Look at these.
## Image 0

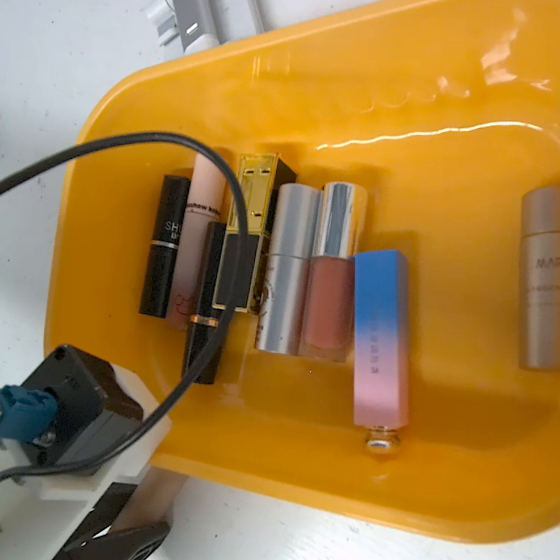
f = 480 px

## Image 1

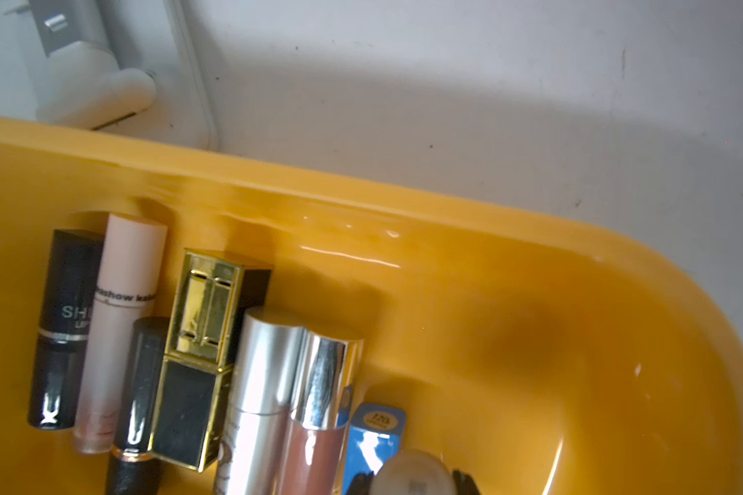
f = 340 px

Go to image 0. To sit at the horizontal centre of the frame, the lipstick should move left.
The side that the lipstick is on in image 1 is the left.
